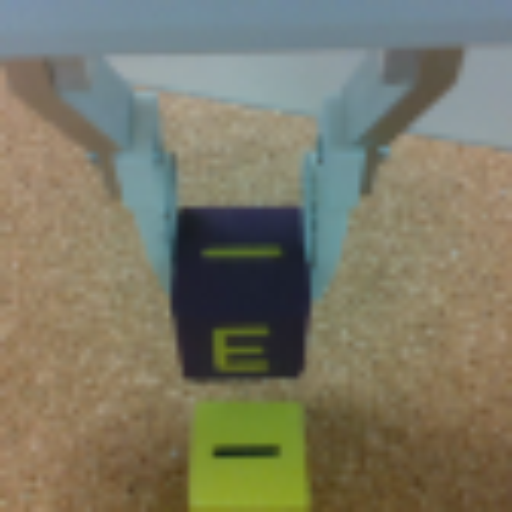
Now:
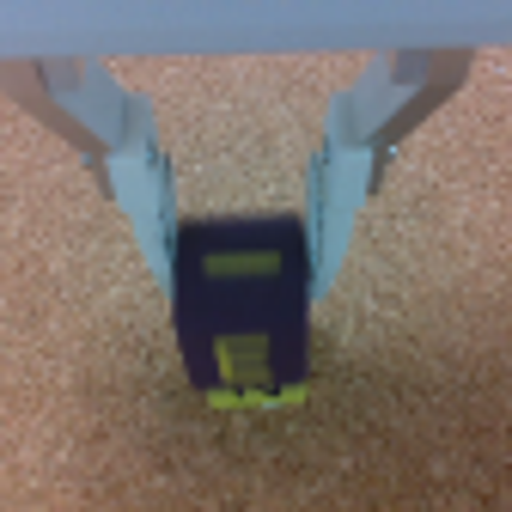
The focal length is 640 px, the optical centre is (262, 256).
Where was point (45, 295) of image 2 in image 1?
[28, 409]
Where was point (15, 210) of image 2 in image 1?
[6, 313]
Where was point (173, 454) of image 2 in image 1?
out of view
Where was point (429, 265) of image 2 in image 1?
[434, 397]
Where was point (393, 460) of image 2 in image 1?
out of view
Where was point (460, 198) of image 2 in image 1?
[466, 326]
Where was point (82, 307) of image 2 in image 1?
[66, 425]
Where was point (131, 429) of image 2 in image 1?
out of view
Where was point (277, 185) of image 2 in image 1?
hidden
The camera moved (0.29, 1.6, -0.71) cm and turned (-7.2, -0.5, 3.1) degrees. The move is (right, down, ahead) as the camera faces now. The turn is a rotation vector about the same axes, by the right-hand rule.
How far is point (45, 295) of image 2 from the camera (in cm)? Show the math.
Same point in image 1: (28, 409)
Lens distortion: small
Without the rotation = (28, 409) rotated by (7.2, 0.5, -3.1) degrees = (46, 338)
Shift in y = 338 - 295 = 43 px
Pixels from centre = 338 - 256 = 82 px
Depth = (focal length * move down - pixels from centre * move ahead) / shift = (640 * 1.6 - 82 * (-0.71)) / 43 = (1024 - (-58.22)) / 43 = 1082.22 / 43 = 25.2 cm
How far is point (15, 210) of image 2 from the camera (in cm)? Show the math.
Same point in image 1: (6, 313)
Lens distortion: small
Without the rotation = (6, 313) rotated by (7.2, 0.5, -3.1) degrees = (15, 246)
Shift in y = 246 - 210 = 36 px
Pixels from centre = 246 - 256 = -10 px
Depth = (focal length * move down - pixels from centre * move ahead) / shift = (640 * 1.6 - (-10) * (-0.71)) / 36 = (1024 - 7.1) / 36 = 1016.9 / 36 = 28.2 cm
